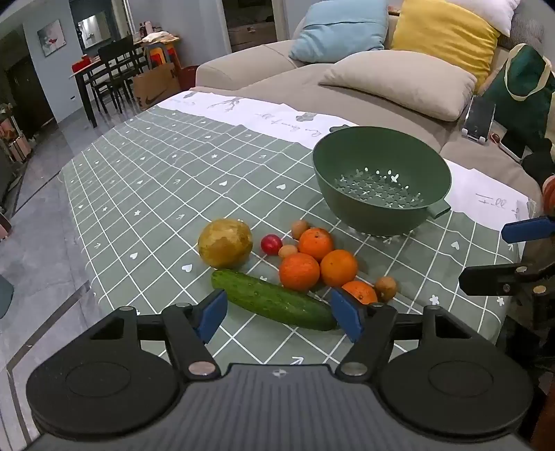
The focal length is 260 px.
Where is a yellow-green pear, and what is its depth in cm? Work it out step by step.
Pixel: (224, 248)
Opposite edges: (197, 243), (252, 243)
Apparent span = 252 - 197 = 55 px
Actual span ≈ 6.7 cm
Depth = focal length × actual span / apparent span = 260 × 6.7 / 55 = 31.7 cm
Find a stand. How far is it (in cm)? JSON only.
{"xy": [479, 119], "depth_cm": 46.3}
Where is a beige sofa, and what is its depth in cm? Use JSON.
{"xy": [347, 110], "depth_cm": 59.9}
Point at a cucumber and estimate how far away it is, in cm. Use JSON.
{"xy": [273, 300], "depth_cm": 25.6}
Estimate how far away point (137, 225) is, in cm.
40.6
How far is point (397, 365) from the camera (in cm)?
5.7
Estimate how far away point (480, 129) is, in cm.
45.9
